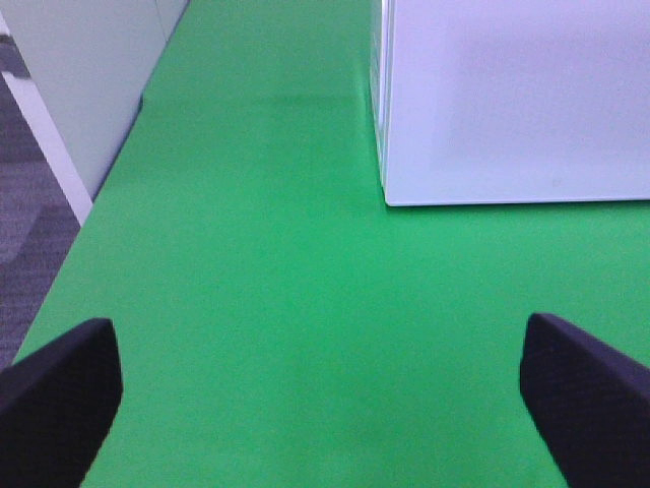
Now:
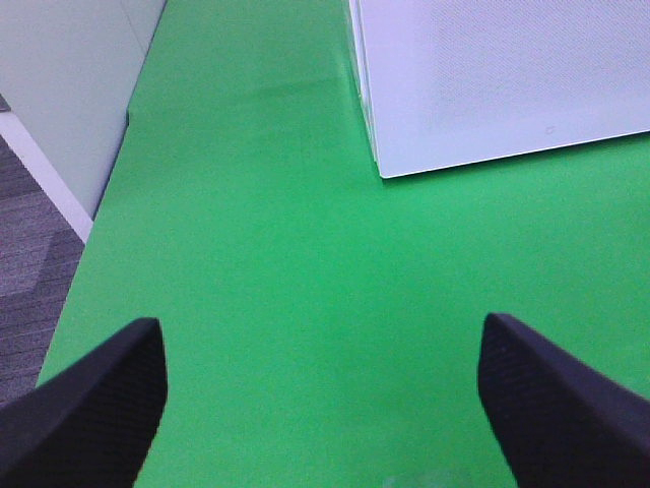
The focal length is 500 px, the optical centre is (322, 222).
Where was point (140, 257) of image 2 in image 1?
[134, 247]
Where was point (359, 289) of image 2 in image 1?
[350, 311]
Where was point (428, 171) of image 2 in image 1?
[432, 205]
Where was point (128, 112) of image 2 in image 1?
[142, 97]
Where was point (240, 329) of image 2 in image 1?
[226, 335]
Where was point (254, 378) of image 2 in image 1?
[234, 387]
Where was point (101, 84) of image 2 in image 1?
[118, 67]
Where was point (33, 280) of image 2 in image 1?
[14, 251]
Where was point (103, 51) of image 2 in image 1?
[125, 34]
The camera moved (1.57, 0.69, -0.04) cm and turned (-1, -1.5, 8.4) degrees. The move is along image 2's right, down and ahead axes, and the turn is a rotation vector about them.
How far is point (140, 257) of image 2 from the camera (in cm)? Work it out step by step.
Same point in image 1: (134, 247)
Lens distortion: small
With the camera's turn undone = (134, 247) rotated by (1, 1.5, -8.4) degrees = (154, 264)
Disparity in x = 154 - 140 = 14 px
Pixels from centre = 154 - 322 = -168 px
Depth = (focal length * move right - pixels from centre * move ahead) / disparity = (500 * 1.57 - (-168) * (-0.04)) / 14 = (785 - 6.72) / 14 = 778.28 / 14 = 55.6 cm
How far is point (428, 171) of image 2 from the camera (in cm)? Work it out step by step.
Same point in image 1: (432, 205)
Lens distortion: small
With the camera's turn undone = (432, 205) rotated by (1, 1.5, -8.4) degrees = (442, 179)
Disparity in x = 442 - 428 = 14 px
Pixels from centre = 442 - 322 = 120 px
Depth = (focal length * move right - pixels from centre * move ahead) / disparity = (500 * 1.57 - 120 * (-0.04)) / 14 = (785 - (-4.8)) / 14 = 789.8 / 14 = 56.4 cm
